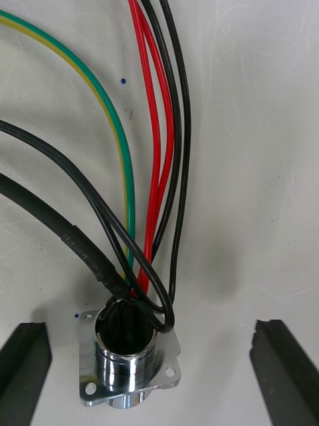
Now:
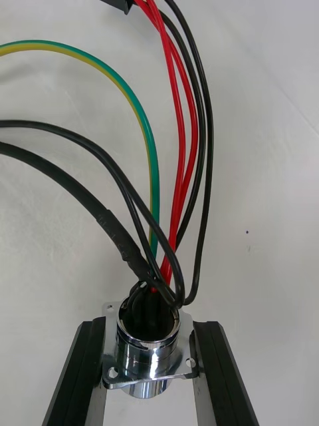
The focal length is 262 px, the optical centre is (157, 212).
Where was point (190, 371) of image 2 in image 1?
on the gripper
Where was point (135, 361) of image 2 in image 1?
moved
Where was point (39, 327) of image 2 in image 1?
out of view
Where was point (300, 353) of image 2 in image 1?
[223, 297]
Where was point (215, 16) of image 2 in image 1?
out of view
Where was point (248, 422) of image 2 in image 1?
on the gripper
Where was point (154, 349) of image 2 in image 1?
moved
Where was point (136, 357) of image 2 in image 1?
moved
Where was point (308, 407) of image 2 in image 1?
[241, 379]
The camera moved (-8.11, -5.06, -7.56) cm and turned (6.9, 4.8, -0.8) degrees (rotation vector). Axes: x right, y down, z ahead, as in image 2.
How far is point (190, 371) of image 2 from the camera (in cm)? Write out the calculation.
Match in image 1: it moves with the camera, so can't triangulate
Depth by eye ≈ 9.0 cm
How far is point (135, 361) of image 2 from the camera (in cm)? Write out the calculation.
Match in image 1: it moved, so can't triangulate
Depth by eye ≈ 8.8 cm
